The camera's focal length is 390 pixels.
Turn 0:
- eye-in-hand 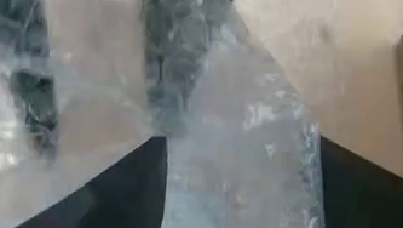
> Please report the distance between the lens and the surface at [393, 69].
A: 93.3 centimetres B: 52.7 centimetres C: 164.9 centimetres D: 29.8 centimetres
D: 29.8 centimetres
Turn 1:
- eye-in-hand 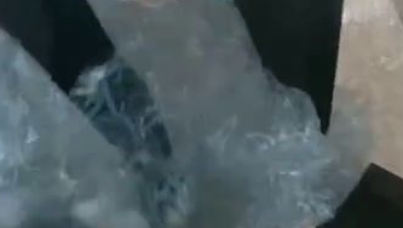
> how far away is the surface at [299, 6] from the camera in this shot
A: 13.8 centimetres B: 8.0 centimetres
B: 8.0 centimetres
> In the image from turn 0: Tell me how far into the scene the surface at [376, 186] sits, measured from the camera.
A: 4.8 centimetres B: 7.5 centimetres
B: 7.5 centimetres
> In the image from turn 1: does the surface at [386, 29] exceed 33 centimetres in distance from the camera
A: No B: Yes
A: No
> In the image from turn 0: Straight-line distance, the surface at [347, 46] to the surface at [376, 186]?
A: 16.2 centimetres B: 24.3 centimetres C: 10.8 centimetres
B: 24.3 centimetres
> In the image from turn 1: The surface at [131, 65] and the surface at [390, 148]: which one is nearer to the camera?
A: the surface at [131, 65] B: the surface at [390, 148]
A: the surface at [131, 65]
